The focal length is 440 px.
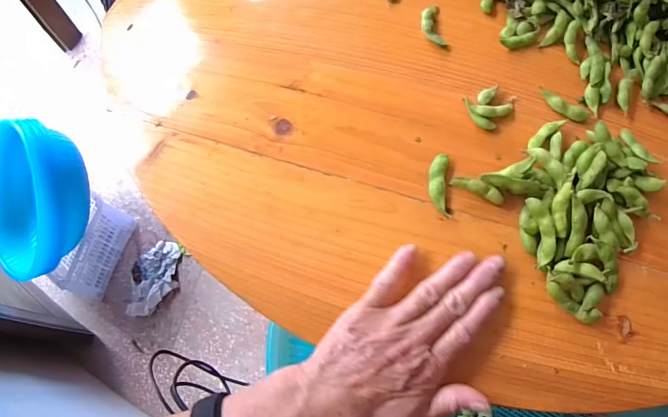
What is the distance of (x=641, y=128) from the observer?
326mm

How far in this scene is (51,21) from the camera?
1.665m

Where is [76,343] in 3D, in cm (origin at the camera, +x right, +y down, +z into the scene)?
(-83.8, 40.7, 117.4)

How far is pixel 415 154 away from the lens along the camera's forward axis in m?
0.354

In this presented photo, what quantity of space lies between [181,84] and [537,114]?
1.136ft

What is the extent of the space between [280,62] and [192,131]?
4.17 inches

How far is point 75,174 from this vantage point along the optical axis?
96.5 cm

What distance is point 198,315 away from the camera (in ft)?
3.668

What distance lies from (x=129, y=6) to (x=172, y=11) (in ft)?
0.298

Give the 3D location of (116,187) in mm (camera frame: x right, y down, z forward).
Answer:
(-720, -65, 1312)

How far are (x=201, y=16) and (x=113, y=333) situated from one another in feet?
3.401

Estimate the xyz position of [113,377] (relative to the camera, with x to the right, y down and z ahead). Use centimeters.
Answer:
(-68.0, 47.9, 111.8)

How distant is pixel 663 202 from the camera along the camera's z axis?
0.297 meters

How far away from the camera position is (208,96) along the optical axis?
40.9cm

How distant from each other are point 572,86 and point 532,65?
43 millimetres

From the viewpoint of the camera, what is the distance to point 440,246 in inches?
12.81

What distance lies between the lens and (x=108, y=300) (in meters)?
1.167
